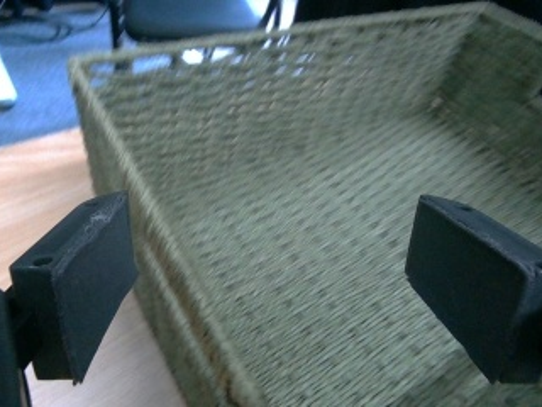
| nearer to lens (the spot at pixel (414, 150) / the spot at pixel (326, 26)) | spot at pixel (326, 26) |
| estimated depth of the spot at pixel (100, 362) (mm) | 195 |
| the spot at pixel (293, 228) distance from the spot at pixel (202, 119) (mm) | 107 |
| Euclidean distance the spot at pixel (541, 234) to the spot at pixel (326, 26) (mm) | 255 |
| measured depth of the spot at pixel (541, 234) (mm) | 336 |
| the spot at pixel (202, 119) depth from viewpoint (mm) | 253 |
